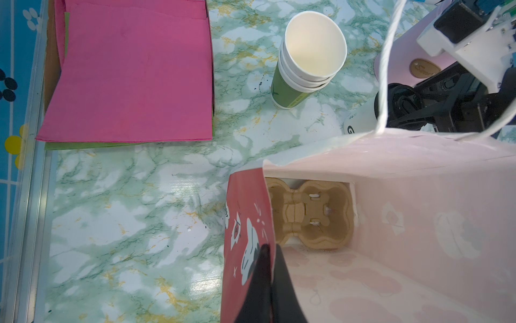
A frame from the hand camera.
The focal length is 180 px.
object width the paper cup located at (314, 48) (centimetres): 8.8
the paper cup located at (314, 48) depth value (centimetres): 26.7
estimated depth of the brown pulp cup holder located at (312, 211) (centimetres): 29.5
